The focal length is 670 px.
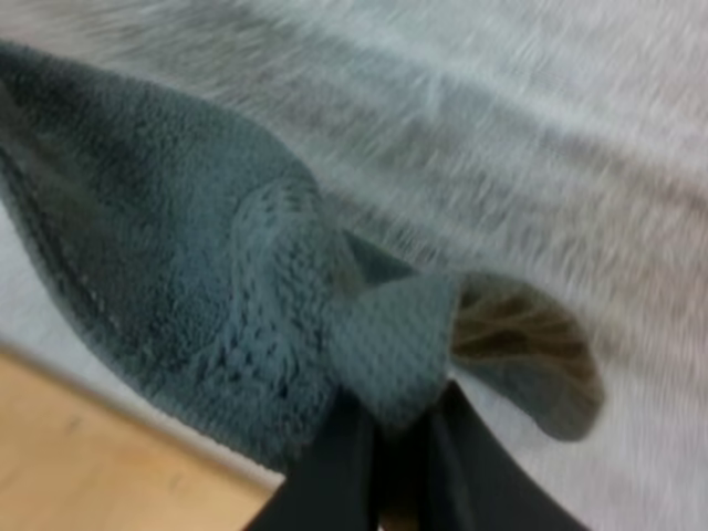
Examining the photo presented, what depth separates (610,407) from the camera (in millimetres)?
307

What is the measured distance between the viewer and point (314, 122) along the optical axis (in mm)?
331

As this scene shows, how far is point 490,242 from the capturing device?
0.315m

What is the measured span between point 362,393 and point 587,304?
0.229 meters

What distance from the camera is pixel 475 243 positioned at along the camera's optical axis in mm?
317

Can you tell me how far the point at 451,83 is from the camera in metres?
0.315

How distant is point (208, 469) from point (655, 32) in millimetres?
302

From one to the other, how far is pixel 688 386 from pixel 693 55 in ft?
0.470

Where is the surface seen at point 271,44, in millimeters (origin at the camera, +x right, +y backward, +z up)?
(-45, -334, 114)

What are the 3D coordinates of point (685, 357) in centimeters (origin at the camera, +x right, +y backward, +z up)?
(14.2, -29.8, -3.6)

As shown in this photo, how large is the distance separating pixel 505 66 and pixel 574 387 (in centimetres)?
15.1

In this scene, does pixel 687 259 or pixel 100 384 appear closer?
pixel 687 259

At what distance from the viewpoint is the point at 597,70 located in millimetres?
300

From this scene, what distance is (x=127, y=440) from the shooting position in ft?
1.213

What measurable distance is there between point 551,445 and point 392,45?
0.670 ft

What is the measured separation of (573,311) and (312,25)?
184 mm

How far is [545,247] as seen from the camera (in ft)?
1.014

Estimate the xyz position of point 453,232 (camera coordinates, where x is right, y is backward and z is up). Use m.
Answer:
(0.043, -0.319, 0.020)

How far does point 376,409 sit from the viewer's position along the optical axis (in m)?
0.100

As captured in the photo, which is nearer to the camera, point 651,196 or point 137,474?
point 651,196
